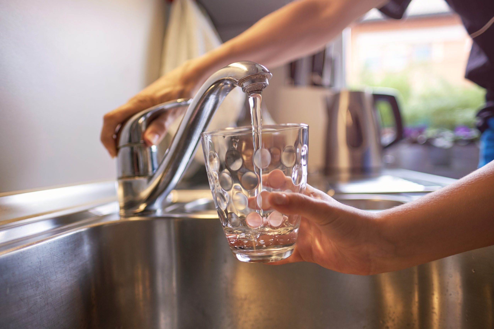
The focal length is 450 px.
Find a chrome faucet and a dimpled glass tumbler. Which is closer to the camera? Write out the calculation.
Chrome faucet: pixel (183, 146), depth ≈ 43.8 cm
Dimpled glass tumbler: pixel (255, 185), depth ≈ 32.7 cm
Comparison: 32.7 < 43.8
Closer: dimpled glass tumbler
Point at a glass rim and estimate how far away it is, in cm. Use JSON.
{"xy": [249, 129], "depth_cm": 31.7}
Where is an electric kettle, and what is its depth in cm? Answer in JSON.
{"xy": [358, 130], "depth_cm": 101.0}
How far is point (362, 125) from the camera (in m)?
1.01
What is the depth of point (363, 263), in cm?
33.7
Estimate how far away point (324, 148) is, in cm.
105.8
